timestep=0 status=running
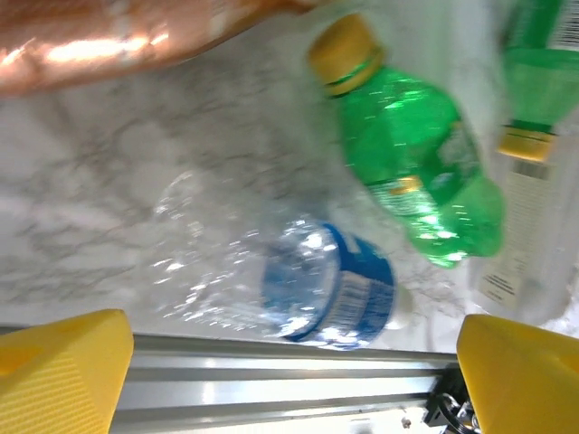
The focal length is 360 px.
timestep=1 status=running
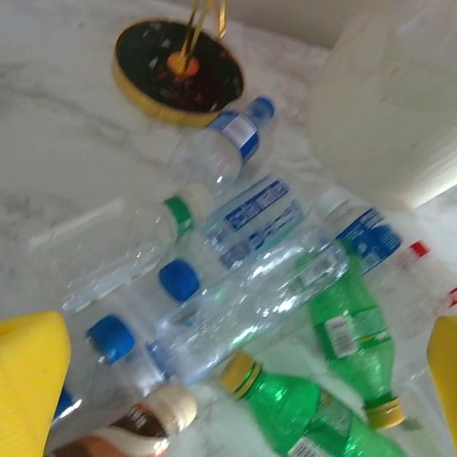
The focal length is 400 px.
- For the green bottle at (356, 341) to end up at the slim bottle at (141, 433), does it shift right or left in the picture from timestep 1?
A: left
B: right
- A
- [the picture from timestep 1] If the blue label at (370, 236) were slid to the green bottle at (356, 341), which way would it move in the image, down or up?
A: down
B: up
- A
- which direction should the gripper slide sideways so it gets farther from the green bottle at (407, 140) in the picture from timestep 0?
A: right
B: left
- B
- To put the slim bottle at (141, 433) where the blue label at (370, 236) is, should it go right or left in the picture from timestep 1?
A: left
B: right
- B
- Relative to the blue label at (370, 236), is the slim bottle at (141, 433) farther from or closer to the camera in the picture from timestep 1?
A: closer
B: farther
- A
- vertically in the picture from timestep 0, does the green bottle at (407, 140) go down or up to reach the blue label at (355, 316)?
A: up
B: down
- B
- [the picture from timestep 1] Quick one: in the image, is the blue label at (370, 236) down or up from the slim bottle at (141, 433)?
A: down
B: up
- B
